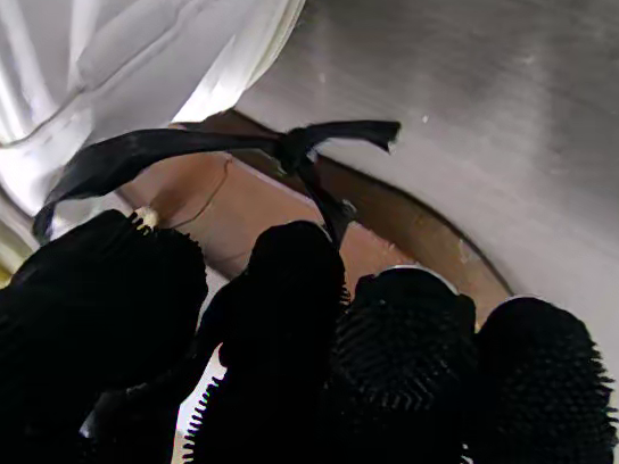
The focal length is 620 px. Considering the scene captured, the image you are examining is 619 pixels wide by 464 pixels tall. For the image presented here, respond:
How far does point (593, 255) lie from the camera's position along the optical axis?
0.481 feet

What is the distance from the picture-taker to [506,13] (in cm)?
11.6

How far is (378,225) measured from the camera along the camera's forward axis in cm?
18.2

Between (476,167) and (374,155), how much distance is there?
29 millimetres

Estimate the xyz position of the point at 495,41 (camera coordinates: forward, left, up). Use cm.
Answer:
(12.1, -3.2, 3.4)

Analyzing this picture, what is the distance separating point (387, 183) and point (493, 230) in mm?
30

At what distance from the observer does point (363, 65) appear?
0.148 m

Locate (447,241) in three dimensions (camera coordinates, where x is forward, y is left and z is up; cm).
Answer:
(17.4, -3.5, -0.3)

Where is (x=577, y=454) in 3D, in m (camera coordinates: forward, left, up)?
(0.097, -0.038, -0.032)

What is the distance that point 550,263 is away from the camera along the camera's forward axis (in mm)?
158

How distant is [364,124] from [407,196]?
2.6 centimetres

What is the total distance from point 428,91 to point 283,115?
0.054m

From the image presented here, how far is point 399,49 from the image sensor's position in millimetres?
137

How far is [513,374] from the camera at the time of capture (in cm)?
10.0

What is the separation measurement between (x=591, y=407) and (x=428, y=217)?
81mm

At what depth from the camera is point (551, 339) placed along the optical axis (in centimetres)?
10.2

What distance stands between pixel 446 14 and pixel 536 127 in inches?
1.10

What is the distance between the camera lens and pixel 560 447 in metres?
0.096
